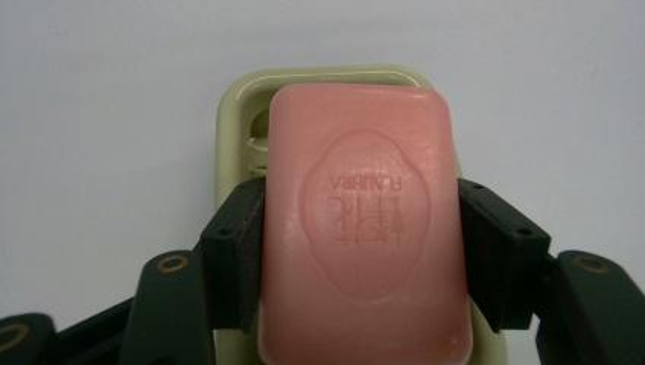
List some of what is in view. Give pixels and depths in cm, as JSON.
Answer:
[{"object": "soap bar", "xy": [365, 221], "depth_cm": 7.8}]

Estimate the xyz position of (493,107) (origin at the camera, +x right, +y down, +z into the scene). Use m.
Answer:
(0.087, -0.039, 0.168)

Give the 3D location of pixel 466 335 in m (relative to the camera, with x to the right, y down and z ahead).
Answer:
(0.033, 0.036, 0.076)

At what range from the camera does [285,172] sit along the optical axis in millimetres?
82

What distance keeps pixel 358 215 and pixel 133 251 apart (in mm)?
103

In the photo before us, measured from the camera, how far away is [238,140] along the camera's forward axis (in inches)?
4.68

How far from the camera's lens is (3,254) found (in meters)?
0.129

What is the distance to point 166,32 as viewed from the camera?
0.171 meters

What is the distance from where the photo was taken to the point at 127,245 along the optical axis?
13.3cm

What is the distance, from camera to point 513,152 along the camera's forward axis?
0.523ft

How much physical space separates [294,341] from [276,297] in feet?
0.034

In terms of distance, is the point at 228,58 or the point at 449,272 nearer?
the point at 449,272

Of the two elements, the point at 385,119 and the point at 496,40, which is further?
the point at 496,40

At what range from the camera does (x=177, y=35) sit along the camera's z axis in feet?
0.559

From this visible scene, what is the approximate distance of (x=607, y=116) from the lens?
17.0 centimetres

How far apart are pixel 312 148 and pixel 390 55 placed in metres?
0.116

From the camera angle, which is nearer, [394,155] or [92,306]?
[394,155]

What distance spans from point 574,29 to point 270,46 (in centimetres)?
17.5
